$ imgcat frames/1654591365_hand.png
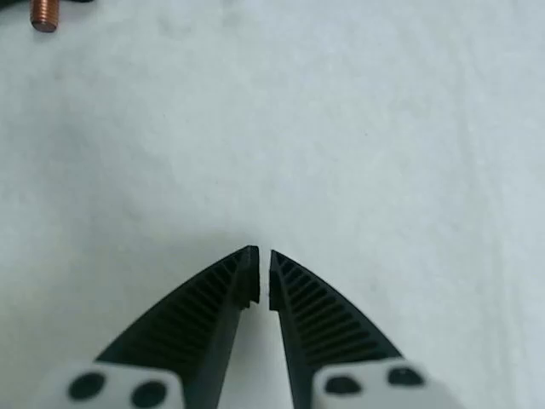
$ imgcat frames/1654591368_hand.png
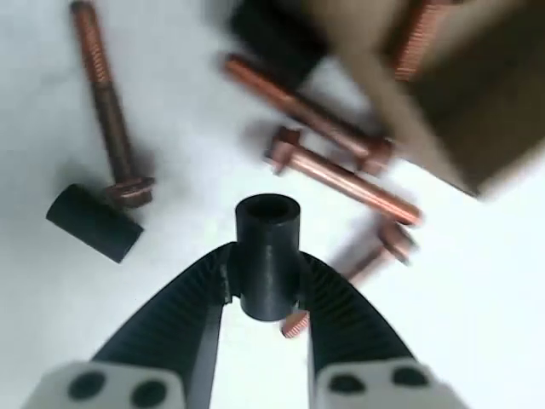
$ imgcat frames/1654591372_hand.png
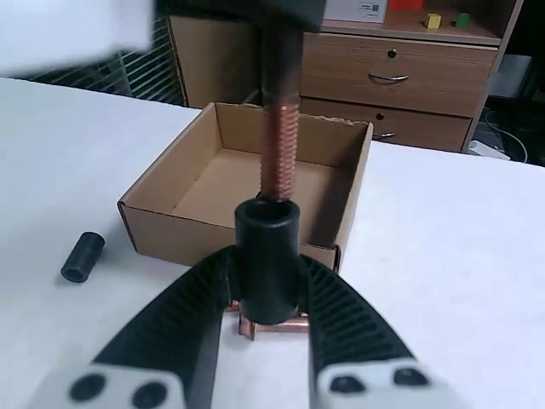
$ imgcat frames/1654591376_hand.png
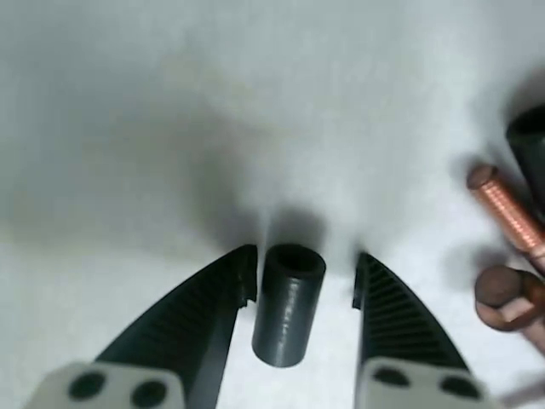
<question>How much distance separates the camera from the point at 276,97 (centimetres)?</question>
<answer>About 10.6 centimetres from the camera.</answer>
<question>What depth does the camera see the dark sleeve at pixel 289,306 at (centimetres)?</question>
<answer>The dark sleeve at pixel 289,306 sits about 12.2 centimetres away.</answer>
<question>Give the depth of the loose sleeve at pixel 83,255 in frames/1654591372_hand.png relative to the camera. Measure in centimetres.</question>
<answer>Maybe 27.5 centimetres.</answer>
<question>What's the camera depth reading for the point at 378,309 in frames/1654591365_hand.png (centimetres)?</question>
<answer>The camera is 13.7 centimetres from the point at 378,309 in frames/1654591365_hand.png.</answer>
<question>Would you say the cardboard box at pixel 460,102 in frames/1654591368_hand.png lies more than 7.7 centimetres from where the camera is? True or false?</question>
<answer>true</answer>
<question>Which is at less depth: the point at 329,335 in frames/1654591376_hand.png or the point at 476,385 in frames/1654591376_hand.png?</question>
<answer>That's the point at 476,385 in frames/1654591376_hand.png.</answer>
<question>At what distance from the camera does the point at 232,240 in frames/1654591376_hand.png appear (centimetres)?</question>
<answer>12.9 centimetres from the camera.</answer>
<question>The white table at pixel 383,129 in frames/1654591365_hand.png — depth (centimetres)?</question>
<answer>About 14.3 centimetres.</answer>
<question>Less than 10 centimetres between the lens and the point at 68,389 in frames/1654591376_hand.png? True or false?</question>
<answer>true</answer>
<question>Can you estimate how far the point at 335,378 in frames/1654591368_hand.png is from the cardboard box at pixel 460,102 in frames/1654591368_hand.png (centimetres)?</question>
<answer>Roughly 12.7 centimetres in a straight line.</answer>
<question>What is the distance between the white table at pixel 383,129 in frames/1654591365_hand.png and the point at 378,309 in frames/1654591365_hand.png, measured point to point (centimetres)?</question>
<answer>approx 6.6 centimetres</answer>
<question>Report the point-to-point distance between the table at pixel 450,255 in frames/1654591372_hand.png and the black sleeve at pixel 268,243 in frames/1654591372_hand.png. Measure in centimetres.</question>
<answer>Close to 22.8 centimetres.</answer>
